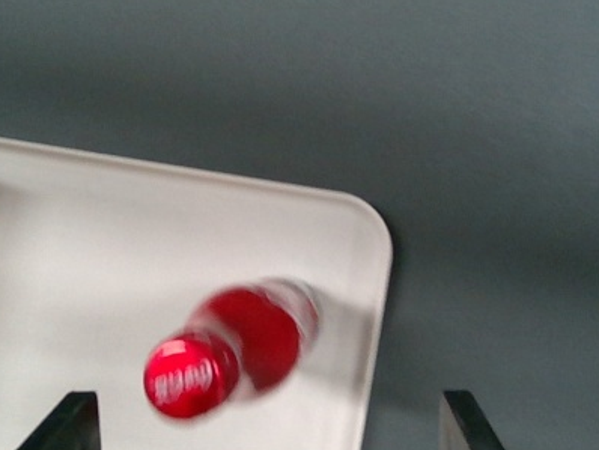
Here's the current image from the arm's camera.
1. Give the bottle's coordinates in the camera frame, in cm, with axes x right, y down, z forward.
(-2.2, 5.4, 23.3)
